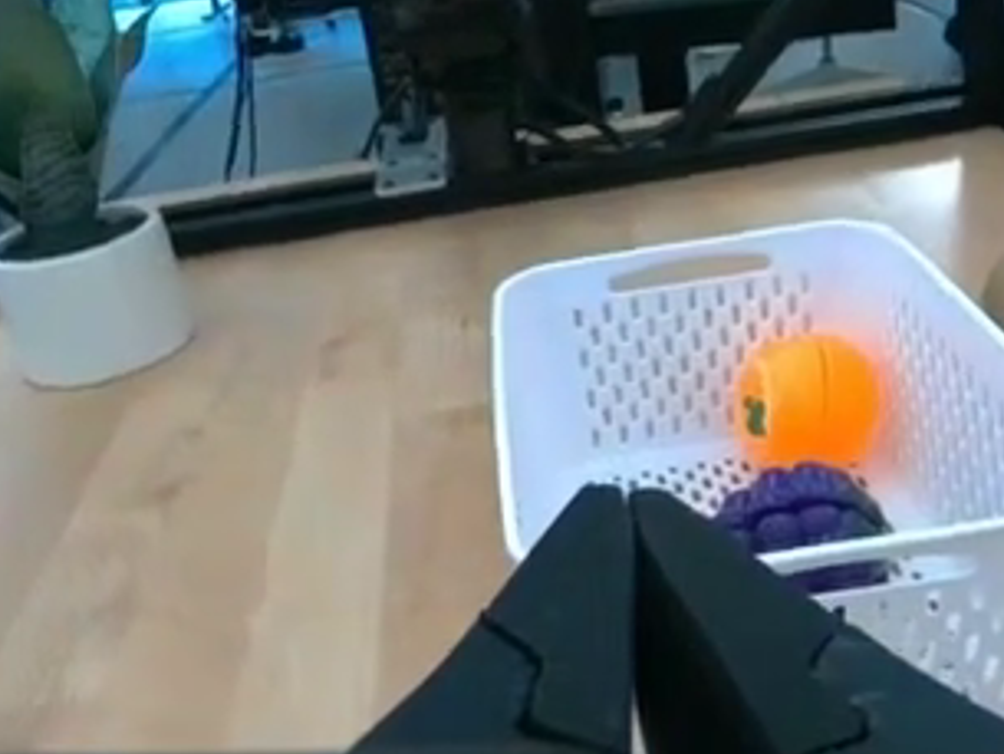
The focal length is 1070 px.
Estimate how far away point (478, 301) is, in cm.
60.6
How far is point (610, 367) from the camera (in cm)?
41.7
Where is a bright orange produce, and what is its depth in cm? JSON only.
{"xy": [811, 393], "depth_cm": 37.9}
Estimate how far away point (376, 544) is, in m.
0.410
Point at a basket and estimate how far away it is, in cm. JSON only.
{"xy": [630, 330], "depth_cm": 41.3}
